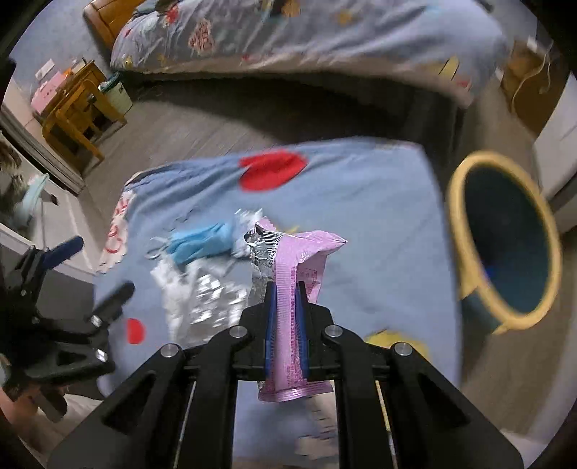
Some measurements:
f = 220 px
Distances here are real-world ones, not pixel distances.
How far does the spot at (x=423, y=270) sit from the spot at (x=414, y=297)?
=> 33 mm.
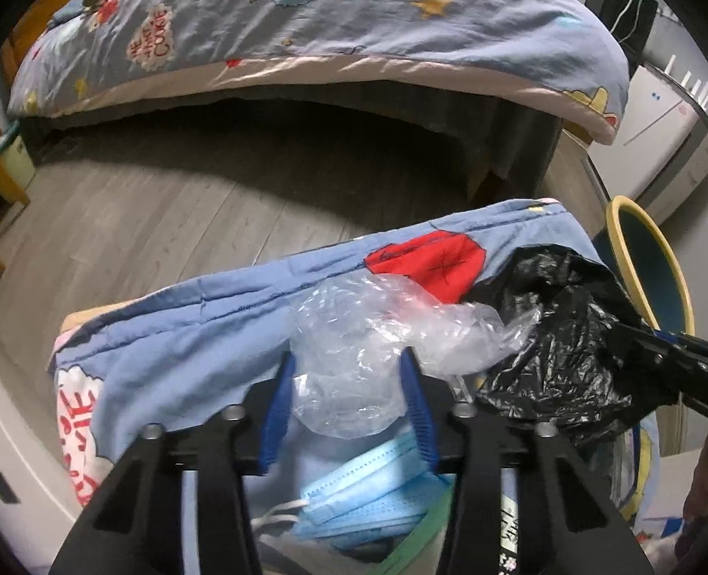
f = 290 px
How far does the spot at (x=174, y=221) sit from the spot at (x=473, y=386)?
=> 550 mm.
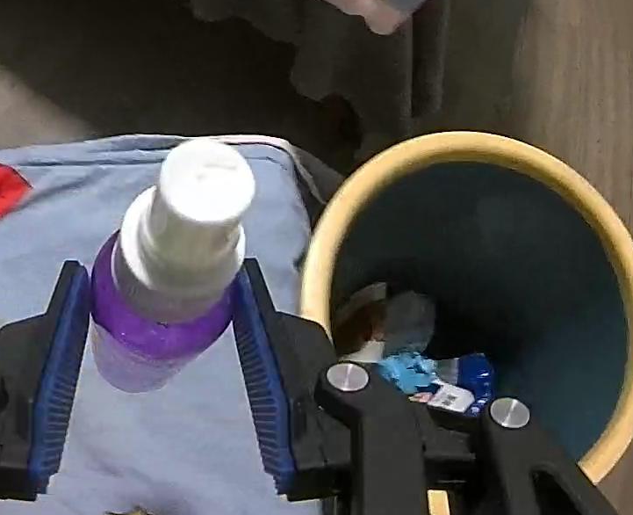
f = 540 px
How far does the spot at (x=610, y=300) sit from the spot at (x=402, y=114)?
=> 302 mm.
